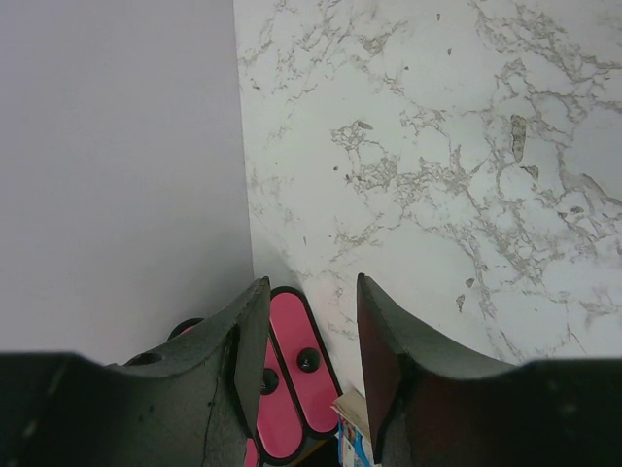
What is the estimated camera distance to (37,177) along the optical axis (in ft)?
1.418

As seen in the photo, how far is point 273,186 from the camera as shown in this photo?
508 millimetres

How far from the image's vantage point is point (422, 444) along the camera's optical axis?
6.4 centimetres

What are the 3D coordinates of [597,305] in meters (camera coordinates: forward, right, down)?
(0.204, 0.152, 0.038)

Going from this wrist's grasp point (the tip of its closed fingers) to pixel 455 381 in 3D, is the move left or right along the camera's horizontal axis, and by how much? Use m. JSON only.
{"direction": "right", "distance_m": 0.017}

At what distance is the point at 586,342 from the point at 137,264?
52.7 centimetres

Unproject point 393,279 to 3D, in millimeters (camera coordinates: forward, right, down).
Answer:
(347, 70, 41)

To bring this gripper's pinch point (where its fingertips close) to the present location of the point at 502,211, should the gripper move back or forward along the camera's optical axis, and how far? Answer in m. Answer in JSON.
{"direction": "forward", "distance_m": 0.087}

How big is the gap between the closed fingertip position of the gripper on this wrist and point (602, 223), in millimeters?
155

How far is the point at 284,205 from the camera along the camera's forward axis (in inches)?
19.57

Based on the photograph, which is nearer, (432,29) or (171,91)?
(432,29)

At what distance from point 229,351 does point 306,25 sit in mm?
354

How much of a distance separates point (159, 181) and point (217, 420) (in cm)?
49.7

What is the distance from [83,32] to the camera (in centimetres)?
40.3

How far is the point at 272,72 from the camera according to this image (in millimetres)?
433

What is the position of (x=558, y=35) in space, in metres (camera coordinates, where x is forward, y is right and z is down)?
(0.186, 0.120, -0.099)

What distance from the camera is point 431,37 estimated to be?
0.247m

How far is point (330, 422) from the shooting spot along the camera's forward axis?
0.472 meters

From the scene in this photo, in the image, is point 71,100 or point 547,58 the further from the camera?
point 71,100

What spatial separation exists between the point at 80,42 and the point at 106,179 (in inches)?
6.08

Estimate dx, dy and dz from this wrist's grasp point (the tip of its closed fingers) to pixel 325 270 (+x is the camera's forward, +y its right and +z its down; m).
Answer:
(0.300, 0.012, 0.024)

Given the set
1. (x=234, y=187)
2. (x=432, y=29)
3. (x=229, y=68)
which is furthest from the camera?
(x=234, y=187)

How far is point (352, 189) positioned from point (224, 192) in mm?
275

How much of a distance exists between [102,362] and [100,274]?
15.2 centimetres

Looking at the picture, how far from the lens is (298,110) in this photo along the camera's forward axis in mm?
406

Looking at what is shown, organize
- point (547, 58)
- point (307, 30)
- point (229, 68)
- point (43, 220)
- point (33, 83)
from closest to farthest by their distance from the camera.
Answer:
point (547, 58) < point (307, 30) < point (33, 83) < point (43, 220) < point (229, 68)

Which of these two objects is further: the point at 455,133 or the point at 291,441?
the point at 291,441
